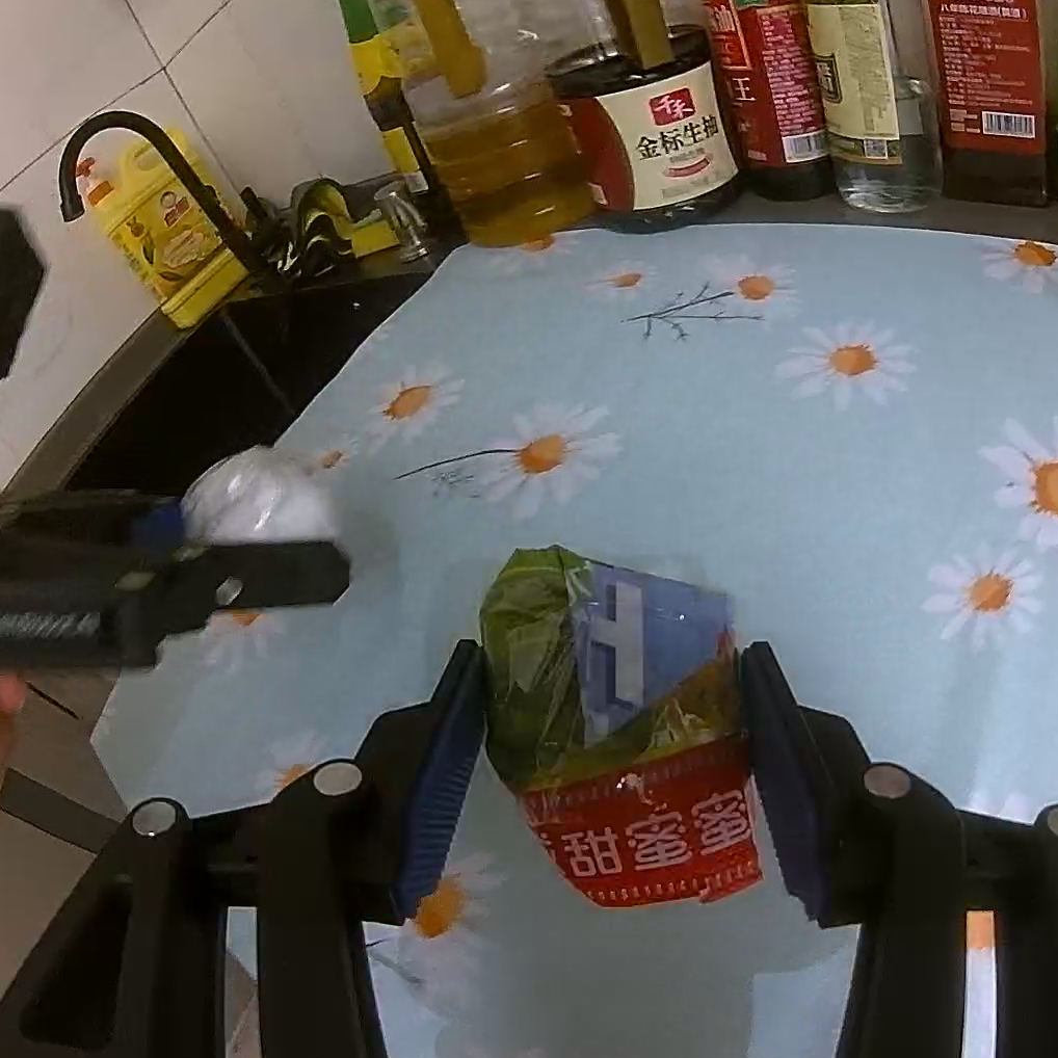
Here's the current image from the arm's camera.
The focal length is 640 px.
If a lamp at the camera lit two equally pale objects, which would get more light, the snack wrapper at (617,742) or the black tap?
the snack wrapper
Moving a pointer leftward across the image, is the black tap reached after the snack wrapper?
yes
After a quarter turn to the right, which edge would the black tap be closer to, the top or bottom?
top
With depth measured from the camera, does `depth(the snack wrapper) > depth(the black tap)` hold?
no
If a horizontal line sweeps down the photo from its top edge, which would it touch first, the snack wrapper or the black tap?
the black tap
